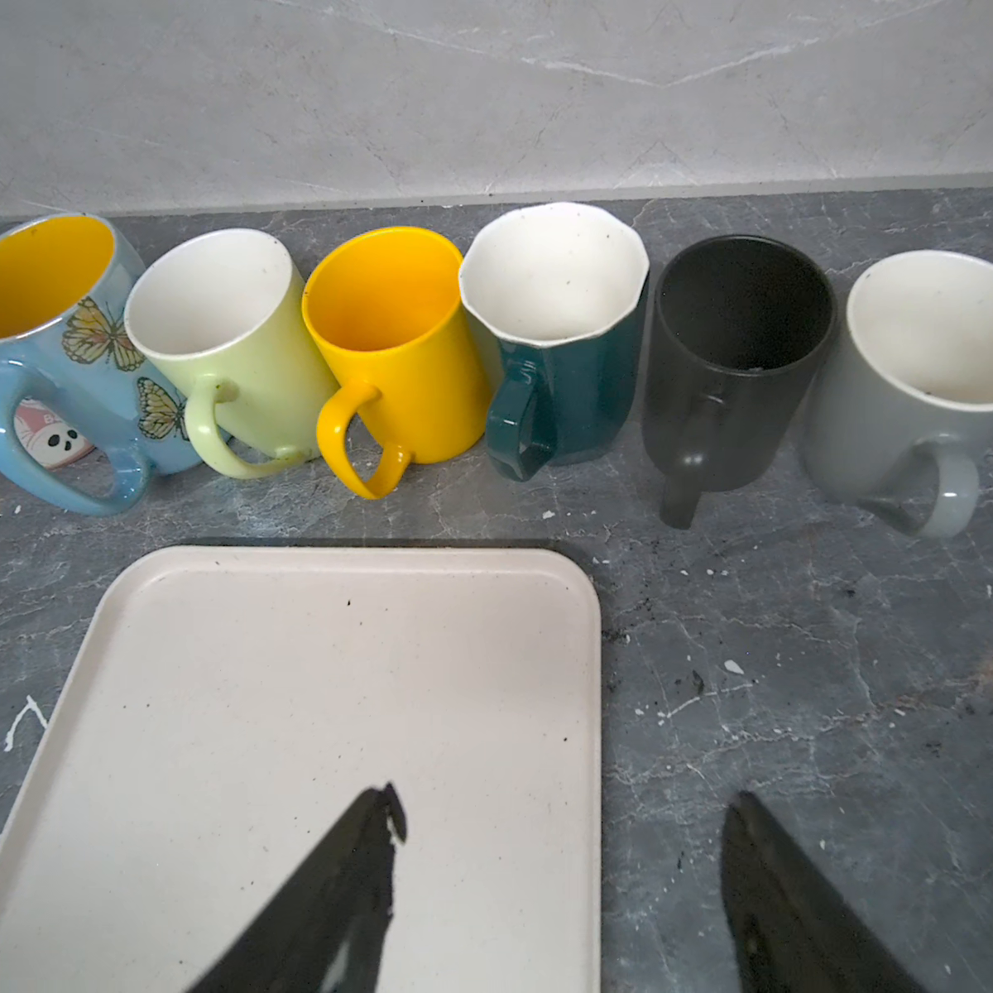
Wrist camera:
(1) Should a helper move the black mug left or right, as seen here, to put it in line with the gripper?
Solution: left
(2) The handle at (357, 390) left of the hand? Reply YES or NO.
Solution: YES
